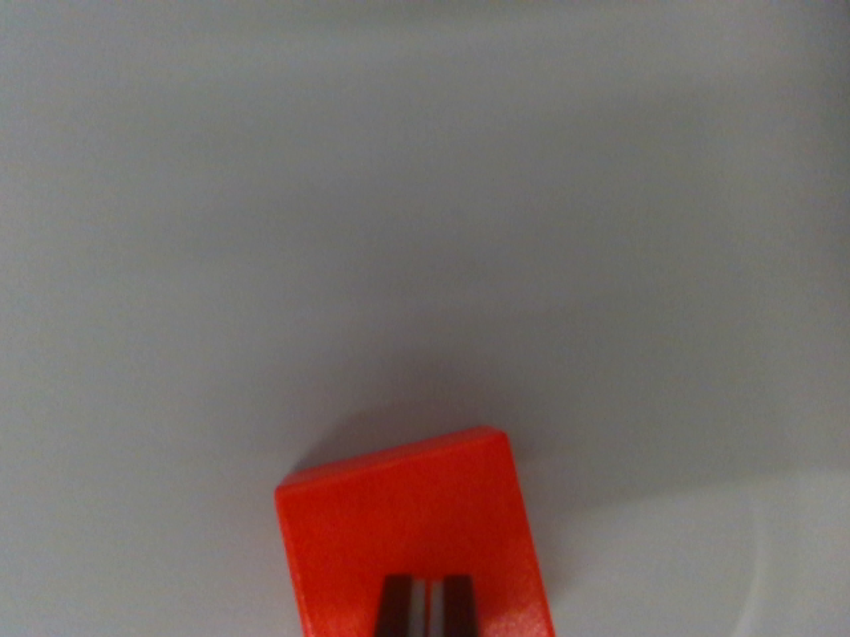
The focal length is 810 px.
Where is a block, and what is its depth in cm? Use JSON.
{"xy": [412, 538], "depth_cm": 14.6}
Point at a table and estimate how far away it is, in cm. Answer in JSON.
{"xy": [425, 199], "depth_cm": 17.0}
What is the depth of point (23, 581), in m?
0.159
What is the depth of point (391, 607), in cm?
13.0
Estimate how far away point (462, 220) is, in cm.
17.0
